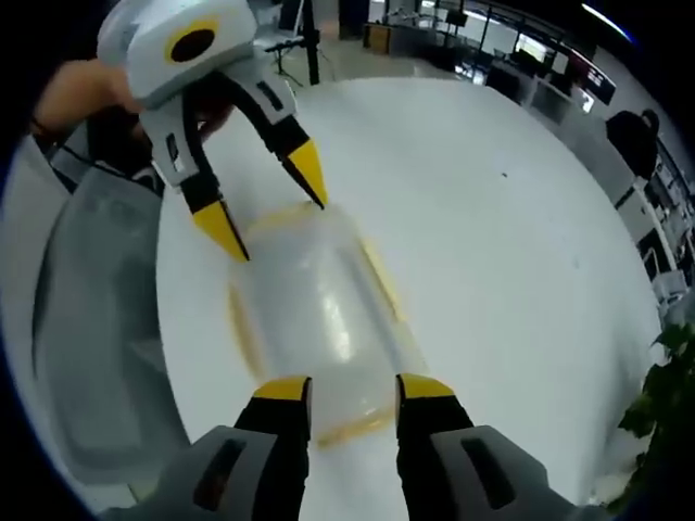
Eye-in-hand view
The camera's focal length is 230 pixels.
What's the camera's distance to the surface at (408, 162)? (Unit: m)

About 0.329 metres

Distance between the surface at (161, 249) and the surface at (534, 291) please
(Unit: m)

About 0.536 metres

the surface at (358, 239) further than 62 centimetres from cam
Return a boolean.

False

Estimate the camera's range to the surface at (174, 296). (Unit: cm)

About 22.7 centimetres

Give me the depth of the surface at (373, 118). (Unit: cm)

About 39.2 centimetres

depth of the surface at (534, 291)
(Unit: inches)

About 9.4 inches

